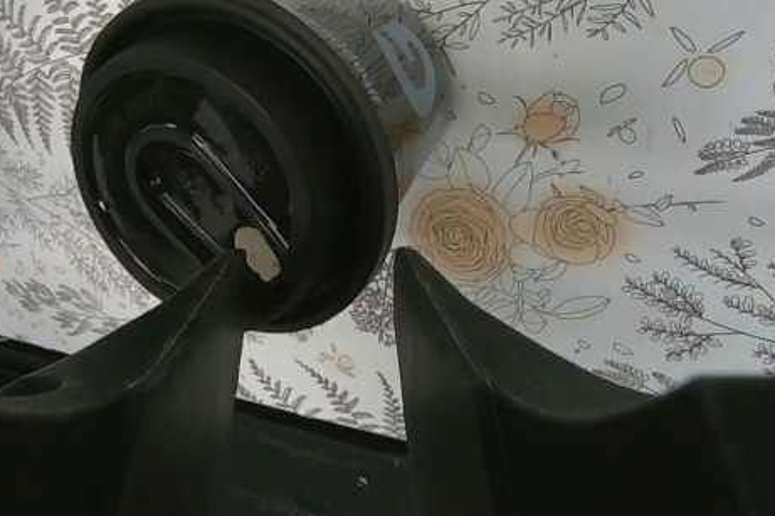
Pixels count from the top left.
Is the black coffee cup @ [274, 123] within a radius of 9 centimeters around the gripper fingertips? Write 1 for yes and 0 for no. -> 1
